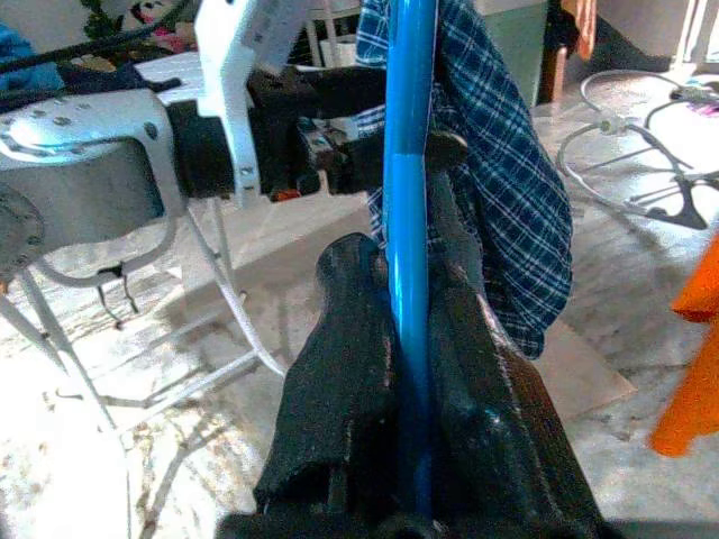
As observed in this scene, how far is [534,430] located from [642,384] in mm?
1094

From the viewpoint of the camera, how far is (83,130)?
18.2 centimetres

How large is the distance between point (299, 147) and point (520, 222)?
0.192 m

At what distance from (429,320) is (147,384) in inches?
49.11

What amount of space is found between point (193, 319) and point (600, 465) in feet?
3.529

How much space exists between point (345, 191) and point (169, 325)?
1.271 metres

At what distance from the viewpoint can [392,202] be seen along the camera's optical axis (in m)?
0.082

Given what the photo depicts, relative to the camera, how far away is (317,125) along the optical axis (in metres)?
0.205

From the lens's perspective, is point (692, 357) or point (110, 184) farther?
point (692, 357)

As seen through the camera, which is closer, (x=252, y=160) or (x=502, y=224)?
(x=252, y=160)

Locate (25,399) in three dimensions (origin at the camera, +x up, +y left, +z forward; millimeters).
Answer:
(-352, 870, 1188)

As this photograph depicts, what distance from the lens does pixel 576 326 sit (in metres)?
1.108

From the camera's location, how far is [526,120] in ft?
1.025

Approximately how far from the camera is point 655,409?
91.0cm

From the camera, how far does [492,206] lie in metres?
0.323

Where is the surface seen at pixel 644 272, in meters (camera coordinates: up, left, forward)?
(-0.021, -0.768, 1.222)

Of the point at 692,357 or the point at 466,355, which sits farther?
the point at 692,357

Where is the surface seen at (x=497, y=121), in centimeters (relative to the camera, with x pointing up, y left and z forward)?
(9.5, -9.2, 30.2)

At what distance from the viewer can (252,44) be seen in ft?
0.581

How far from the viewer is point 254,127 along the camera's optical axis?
0.197 metres

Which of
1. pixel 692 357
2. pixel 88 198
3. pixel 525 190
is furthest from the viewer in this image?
pixel 692 357

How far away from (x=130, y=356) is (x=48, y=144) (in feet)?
4.013

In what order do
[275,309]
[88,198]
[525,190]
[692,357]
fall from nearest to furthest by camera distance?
[88,198], [525,190], [692,357], [275,309]
